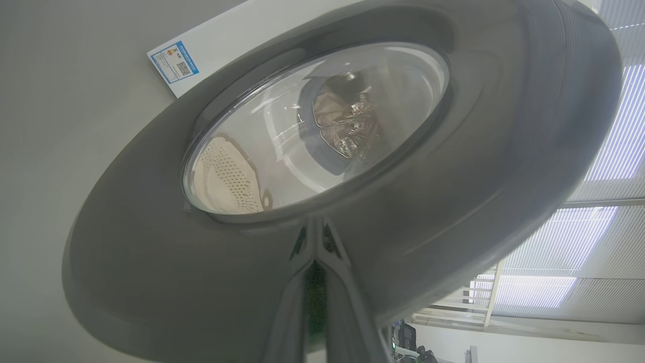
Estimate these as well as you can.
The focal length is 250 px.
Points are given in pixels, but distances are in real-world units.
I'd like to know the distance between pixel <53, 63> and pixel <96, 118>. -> 0.108 metres
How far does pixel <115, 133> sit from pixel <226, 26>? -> 0.304 metres
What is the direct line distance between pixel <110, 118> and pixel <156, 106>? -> 0.106 metres
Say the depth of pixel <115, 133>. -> 0.474 metres
